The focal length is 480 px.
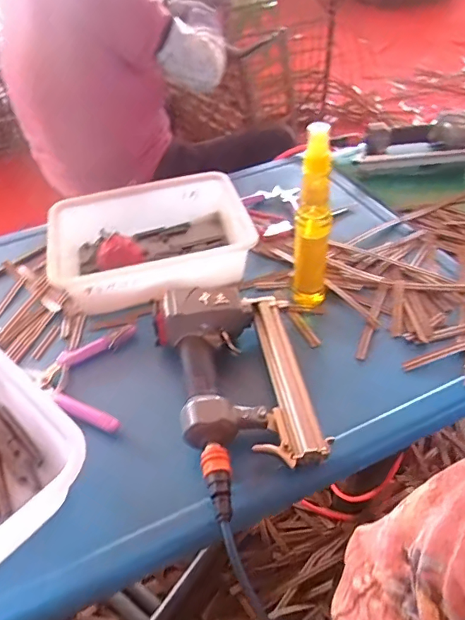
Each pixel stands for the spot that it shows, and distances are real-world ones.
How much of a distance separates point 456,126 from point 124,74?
64.5cm

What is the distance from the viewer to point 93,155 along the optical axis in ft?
3.435

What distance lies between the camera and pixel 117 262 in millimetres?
651

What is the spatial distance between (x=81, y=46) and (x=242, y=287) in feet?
1.795

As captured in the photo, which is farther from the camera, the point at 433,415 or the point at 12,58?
the point at 12,58

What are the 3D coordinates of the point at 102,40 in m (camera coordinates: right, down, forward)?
(-0.225, -0.467, 0.830)

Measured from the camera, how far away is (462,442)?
3.128 feet

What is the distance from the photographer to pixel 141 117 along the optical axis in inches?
39.64

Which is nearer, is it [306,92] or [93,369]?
[93,369]

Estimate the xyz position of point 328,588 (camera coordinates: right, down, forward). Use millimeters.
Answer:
(160, 464, 801)

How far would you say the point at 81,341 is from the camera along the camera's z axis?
59.6cm

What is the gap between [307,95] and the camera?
2243 mm

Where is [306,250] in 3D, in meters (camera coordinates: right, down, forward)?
(0.090, -0.072, 0.581)

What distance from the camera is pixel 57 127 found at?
984mm

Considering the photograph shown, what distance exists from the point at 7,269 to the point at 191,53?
1.652 ft

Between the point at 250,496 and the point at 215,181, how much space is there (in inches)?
18.53

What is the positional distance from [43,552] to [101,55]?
0.798 m

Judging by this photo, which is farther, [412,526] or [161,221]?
[161,221]

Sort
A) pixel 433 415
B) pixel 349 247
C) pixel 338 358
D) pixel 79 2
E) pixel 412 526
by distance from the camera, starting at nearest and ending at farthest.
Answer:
1. pixel 412 526
2. pixel 433 415
3. pixel 338 358
4. pixel 349 247
5. pixel 79 2

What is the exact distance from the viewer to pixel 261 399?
579mm

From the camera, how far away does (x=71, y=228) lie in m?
0.720

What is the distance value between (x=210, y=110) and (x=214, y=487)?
3.438 ft

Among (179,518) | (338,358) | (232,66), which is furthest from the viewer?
(232,66)
